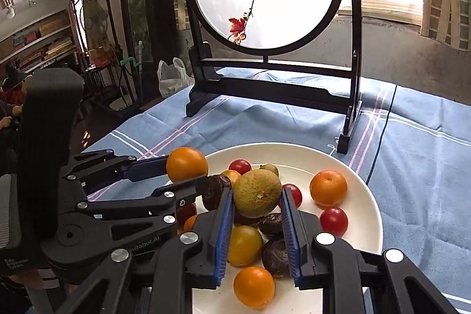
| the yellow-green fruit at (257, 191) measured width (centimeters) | 2.5 |
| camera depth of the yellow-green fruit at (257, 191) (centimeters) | 11.6 |
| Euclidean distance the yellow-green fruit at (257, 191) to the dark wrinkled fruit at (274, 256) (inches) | 4.3 |
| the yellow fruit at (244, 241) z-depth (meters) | 0.195 |
